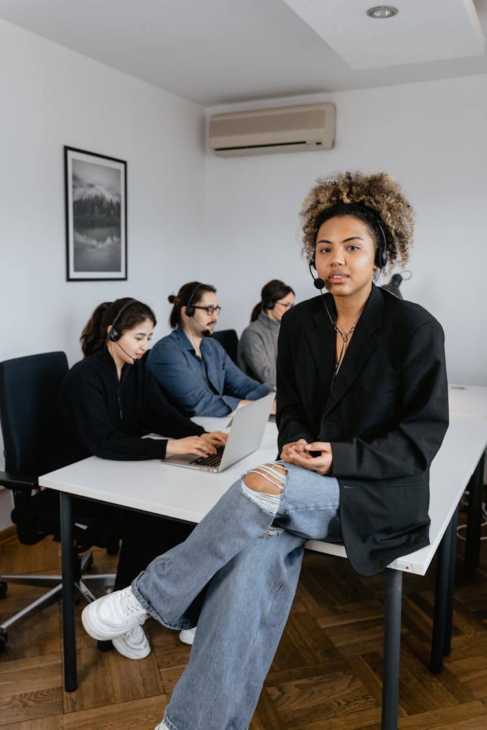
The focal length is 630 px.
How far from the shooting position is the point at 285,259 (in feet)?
15.0

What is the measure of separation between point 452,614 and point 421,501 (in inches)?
38.6

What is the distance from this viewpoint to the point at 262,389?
3.23 meters

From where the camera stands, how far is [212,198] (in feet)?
15.7

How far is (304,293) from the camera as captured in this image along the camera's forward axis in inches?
179

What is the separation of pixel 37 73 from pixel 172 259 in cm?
154

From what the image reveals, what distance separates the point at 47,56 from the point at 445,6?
1.96m

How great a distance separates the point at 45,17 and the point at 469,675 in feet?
10.7

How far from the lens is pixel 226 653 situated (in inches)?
55.1

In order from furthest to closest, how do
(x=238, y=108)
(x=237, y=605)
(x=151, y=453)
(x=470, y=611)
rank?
1. (x=238, y=108)
2. (x=470, y=611)
3. (x=151, y=453)
4. (x=237, y=605)

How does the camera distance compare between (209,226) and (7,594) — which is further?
(209,226)

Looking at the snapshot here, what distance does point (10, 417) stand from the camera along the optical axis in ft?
7.14

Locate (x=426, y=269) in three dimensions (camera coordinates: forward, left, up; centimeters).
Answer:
(411, -120, 63)

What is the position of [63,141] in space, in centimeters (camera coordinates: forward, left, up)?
(339, 98, 121)

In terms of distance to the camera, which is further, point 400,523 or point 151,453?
point 151,453

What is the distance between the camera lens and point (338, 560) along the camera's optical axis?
2900 mm

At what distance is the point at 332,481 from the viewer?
1456 millimetres

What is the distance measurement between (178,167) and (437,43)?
6.57ft

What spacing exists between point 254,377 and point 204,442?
1666 mm

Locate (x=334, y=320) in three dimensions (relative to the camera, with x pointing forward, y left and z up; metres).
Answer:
(1.70, -0.25, 0.12)

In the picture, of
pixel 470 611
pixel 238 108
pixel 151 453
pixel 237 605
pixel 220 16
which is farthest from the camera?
pixel 238 108

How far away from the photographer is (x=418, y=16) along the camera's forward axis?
2.67 m
